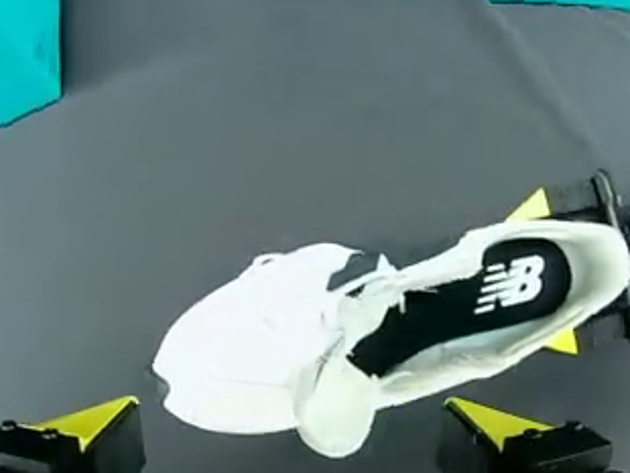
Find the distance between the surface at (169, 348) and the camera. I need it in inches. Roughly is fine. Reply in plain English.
The scene depth at the surface at (169, 348) is 9 in.
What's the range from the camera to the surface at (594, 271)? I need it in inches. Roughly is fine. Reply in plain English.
From the viewpoint of this photo, the surface at (594, 271) is 9 in away.
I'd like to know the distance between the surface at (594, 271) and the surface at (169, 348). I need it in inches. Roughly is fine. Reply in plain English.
distance from the surface at (594, 271) to the surface at (169, 348) is roughly 10 in
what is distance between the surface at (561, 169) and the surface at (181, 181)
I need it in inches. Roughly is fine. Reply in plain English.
The direct distance between the surface at (561, 169) and the surface at (181, 181) works out to 12 in.
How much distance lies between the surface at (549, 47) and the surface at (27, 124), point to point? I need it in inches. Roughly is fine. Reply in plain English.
In the real scene, the surface at (549, 47) and the surface at (27, 124) are separated by 19 in, point to point.
